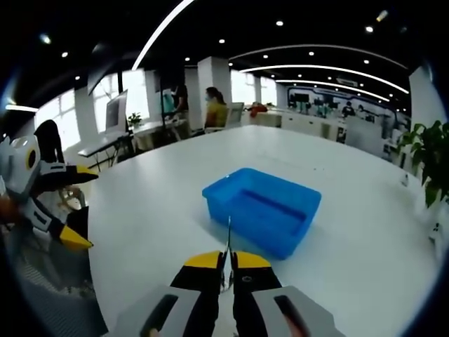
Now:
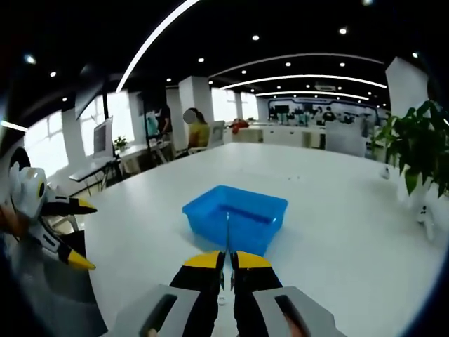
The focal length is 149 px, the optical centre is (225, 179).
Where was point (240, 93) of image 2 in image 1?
[260, 78]
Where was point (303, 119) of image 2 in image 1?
[322, 110]
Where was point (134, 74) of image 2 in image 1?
[151, 53]
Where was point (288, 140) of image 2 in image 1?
[307, 130]
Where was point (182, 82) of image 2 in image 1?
[201, 62]
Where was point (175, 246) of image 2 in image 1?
[191, 235]
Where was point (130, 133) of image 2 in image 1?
[145, 110]
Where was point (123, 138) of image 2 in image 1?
[137, 115]
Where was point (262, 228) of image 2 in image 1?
[291, 221]
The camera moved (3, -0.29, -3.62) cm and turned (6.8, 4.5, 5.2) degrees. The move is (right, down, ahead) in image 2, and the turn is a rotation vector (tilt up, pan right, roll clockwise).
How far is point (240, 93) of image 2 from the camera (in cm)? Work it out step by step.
Match in image 1: (260, 78)
Lens distortion: too large to triangulate
Depth by eye: about 504.3 cm
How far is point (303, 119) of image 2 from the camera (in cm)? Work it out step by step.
Match in image 1: (322, 110)
Lens distortion: too large to triangulate
Depth by eye: about 440.3 cm
